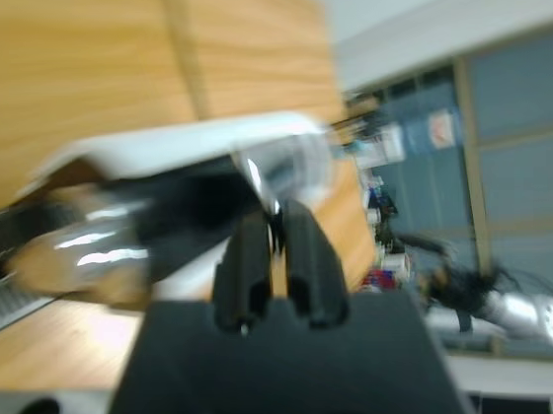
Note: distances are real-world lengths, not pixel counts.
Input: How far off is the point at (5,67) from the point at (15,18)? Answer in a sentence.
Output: The point at (15,18) and the point at (5,67) sit about 4.6 centimeters from each other.
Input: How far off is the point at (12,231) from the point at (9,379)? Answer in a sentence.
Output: The point at (9,379) and the point at (12,231) sit about 12.6 centimeters from each other.
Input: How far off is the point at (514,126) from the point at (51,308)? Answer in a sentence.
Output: The point at (51,308) and the point at (514,126) sit about 250.7 centimeters from each other.
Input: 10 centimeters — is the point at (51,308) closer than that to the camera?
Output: No
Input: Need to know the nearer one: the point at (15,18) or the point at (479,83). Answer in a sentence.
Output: Looking at the point at (15,18) and the point at (479,83), what sits nearer the lens is the point at (15,18).
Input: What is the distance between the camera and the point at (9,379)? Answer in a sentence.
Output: Looking through the camera, the point at (9,379) is about 22.0 centimeters away.
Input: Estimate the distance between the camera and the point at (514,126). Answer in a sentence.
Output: In this image, the depth of the point at (514,126) is roughly 195.6 centimeters.
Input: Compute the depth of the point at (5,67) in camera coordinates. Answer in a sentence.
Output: Relative to the camera, the point at (5,67) sits at a depth of 24.4 centimeters.
